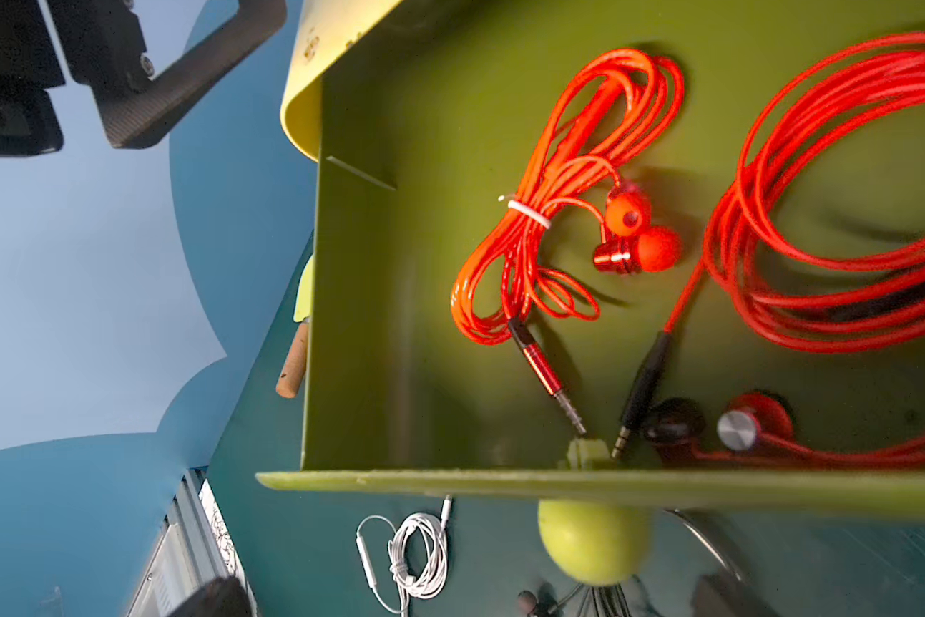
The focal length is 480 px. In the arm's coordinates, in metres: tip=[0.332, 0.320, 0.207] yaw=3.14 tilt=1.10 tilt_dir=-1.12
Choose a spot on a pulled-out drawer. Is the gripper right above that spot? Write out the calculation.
Pulled-out drawer: at (401, 305)
Spot straight below the gripper: (726, 609)
Gap right in the picture: about -0.054 m
Gap up in the picture: about 0.100 m
Picture right, in the arm's axes = (cos(yaw), sin(yaw)) = (cos(3.14), sin(3.14)) = (-1.000, 0.002)
Picture up, in the arm's axes = (-sin(yaw), cos(yaw)) = (-0.002, -1.000)
Move = gap right * picture right + gap up * picture up = -0.054 * (-1.000, 0.002) + 0.100 * (-0.002, -1.000) = (0.054, -0.100) m
New position = tip + move = (0.332, 0.320) + (0.054, -0.100) = (0.386, 0.220) m
Length of the move = sqrt(0.054^2 + (-0.100)^2) = 0.114 m
Lined up (within 0.02 m)? 0.114 >= 0.02, so no
